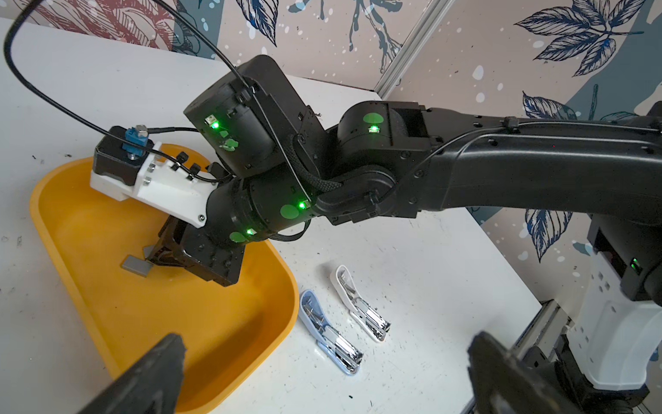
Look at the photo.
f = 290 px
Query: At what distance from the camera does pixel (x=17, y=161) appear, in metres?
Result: About 0.302 metres.
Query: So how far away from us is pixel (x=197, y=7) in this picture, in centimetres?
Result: About 52.9 centimetres.
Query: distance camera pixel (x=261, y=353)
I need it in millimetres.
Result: About 275 millimetres.
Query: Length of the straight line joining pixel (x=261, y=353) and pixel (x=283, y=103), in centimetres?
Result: About 20.9 centimetres.
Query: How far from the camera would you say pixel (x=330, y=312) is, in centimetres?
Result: About 39.8 centimetres.
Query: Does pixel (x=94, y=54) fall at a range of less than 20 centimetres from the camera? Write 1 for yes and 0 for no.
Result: 0
